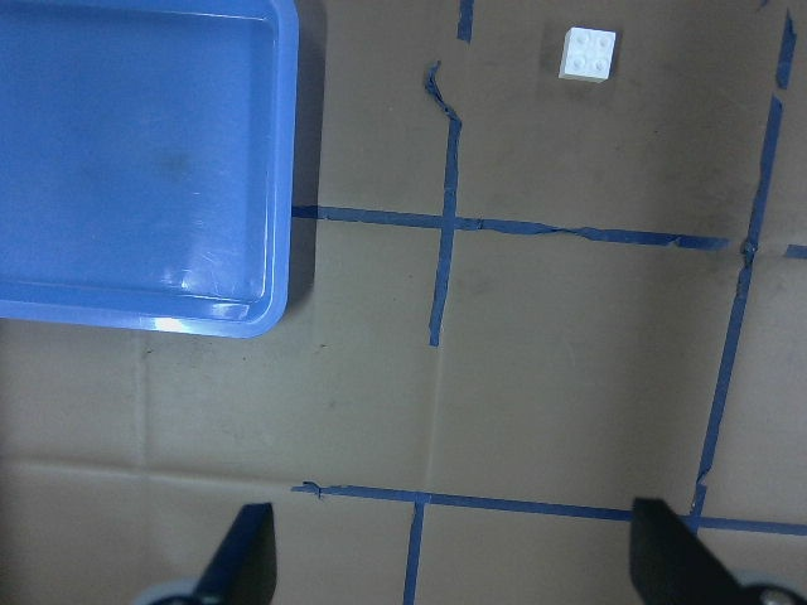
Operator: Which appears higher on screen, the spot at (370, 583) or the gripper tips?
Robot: The gripper tips
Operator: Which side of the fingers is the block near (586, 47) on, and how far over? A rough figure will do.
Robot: Right 11 centimeters
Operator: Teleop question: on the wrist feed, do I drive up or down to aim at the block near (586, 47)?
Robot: Up
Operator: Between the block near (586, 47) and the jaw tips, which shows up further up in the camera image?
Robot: The block near (586, 47)
